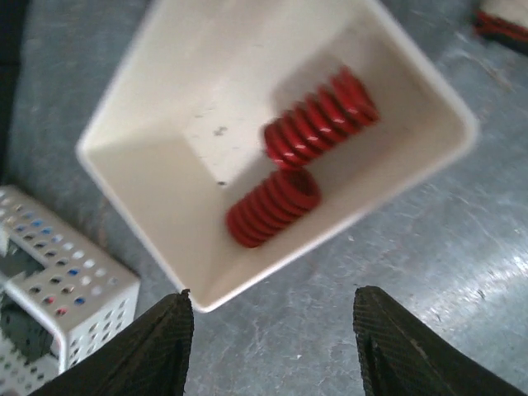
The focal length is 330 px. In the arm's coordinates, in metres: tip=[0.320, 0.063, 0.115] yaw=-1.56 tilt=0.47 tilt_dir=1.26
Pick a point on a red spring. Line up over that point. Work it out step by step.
Red spring: pixel (289, 194)
Where the gripper would land: (339, 206)
Offset right in the image: about -0.022 m
Offset up in the image: about 0.010 m
Image right, in the arm's axes = (cos(yaw), sin(yaw)) = (cos(-1.56), sin(-1.56)) = (0.011, -1.000)
Image up, in the arm's axes = (-sin(yaw), cos(yaw)) = (1.000, 0.011)
Move = offset right * image right + offset up * image up = -0.022 * (0.011, -1.000) + 0.010 * (1.000, 0.011) = (0.010, 0.022) m
Goal = tip + move = (0.320, 0.063) + (0.010, 0.022) = (0.330, 0.085) m
Length of the move = sqrt(0.010^2 + 0.022^2) = 0.024 m
Lined up before moving (within 0.02 m)? 0.024 >= 0.02, so no
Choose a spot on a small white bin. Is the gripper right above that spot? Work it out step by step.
Small white bin: pixel (211, 69)
Where the gripper would land: (339, 206)
Offset right in the image: about -0.078 m
Offset up in the image: about 0.073 m
Image right, in the arm's axes = (cos(yaw), sin(yaw)) = (cos(-1.56), sin(-1.56)) = (0.011, -1.000)
Image up, in the arm's axes = (-sin(yaw), cos(yaw)) = (1.000, 0.011)
Move = offset right * image right + offset up * image up = -0.078 * (0.011, -1.000) + 0.073 * (1.000, 0.011) = (0.072, 0.079) m
Goal = tip + move = (0.320, 0.063) + (0.072, 0.079) = (0.392, 0.142) m
Length of the move = sqrt(0.072^2 + 0.079^2) = 0.107 m
Lined up (within 0.02 m)? 0.107 >= 0.02, so no
